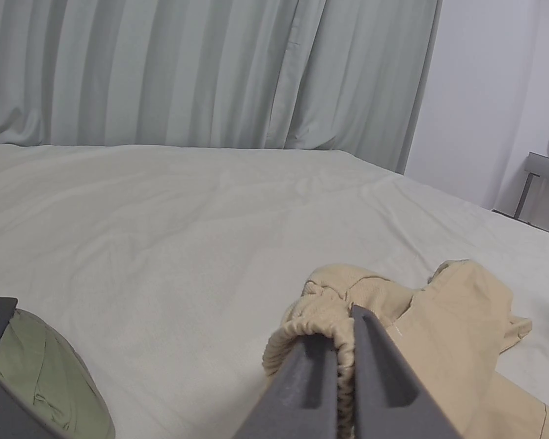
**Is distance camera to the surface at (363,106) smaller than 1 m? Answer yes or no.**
no

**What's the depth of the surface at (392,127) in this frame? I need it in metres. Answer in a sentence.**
The camera sees the surface at (392,127) at a depth of 1.75 m.

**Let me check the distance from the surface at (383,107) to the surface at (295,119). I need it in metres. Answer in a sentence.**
The surface at (295,119) lies at a distance from the surface at (383,107) of about 0.73 m.

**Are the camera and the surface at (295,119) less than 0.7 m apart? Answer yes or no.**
no

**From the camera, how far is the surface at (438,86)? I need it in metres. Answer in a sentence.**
The camera's distance to the surface at (438,86) comes out to 1.61 m.

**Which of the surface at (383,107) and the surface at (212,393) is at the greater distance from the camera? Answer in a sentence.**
Of the two, the surface at (383,107) and the surface at (212,393), the farther is the surface at (383,107).

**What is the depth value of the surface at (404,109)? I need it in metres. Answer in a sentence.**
The estimated depth of the surface at (404,109) from the camera is 1.72 m.

